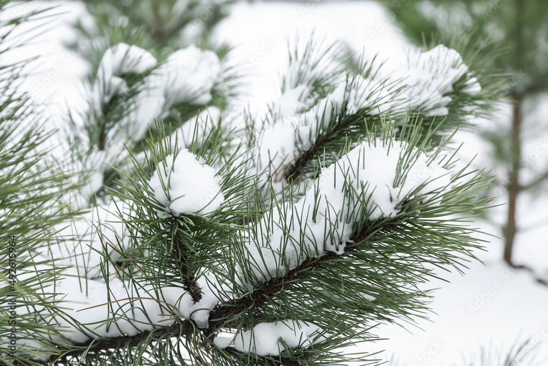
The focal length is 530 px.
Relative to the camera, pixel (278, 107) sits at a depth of 32.0 inches.
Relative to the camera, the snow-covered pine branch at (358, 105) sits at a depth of 28.1 inches.
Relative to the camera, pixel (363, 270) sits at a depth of 21.3 inches.
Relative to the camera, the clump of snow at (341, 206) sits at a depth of 20.9 inches.
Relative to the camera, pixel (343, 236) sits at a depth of 21.2 inches.
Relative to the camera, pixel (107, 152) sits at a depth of 36.6 inches.
